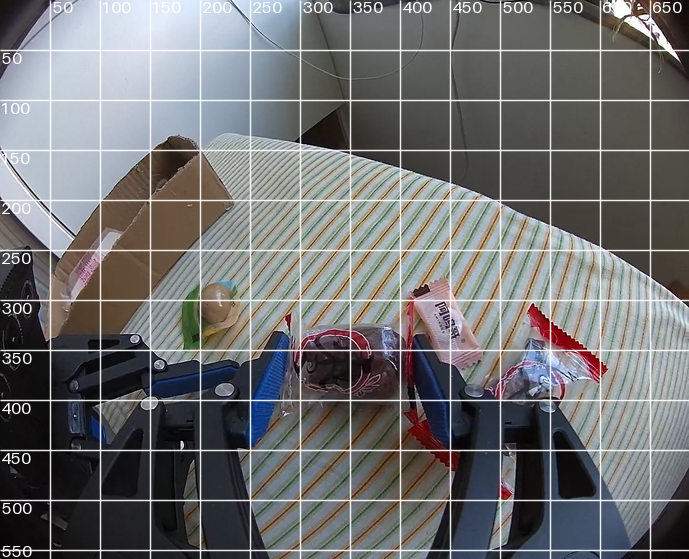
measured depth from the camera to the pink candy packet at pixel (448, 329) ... 12 cm
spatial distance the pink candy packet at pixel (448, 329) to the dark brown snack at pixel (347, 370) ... 5 cm
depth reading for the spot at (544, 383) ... 8 cm
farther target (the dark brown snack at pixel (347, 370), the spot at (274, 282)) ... The spot at (274, 282)
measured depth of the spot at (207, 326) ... 15 cm
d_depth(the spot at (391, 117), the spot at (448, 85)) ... 14 cm
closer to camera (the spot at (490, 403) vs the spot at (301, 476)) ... The spot at (490, 403)
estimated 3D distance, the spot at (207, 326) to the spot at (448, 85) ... 51 cm
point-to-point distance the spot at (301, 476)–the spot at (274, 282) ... 12 cm
